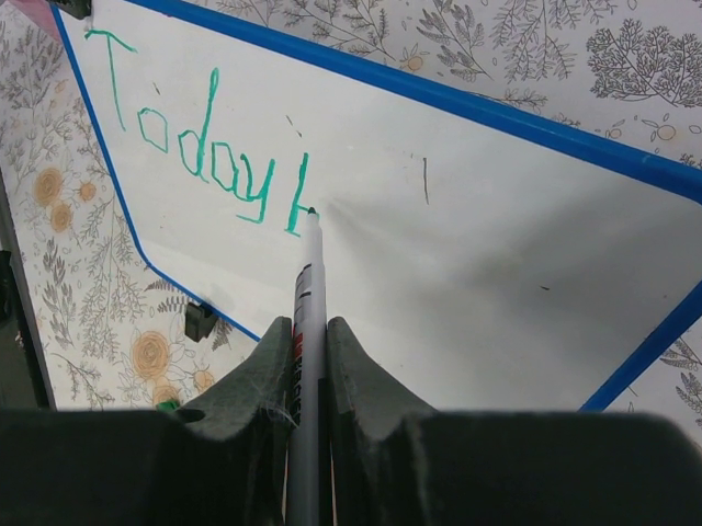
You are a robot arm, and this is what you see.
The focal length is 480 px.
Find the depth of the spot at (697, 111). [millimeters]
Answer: 290 millimeters
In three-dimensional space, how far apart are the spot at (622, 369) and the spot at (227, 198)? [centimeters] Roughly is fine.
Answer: 19 centimeters
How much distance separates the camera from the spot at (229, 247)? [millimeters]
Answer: 270 millimeters
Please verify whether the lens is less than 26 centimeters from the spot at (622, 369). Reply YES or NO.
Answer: YES
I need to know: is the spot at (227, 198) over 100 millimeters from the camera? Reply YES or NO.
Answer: YES
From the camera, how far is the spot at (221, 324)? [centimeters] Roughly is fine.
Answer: 36 centimeters
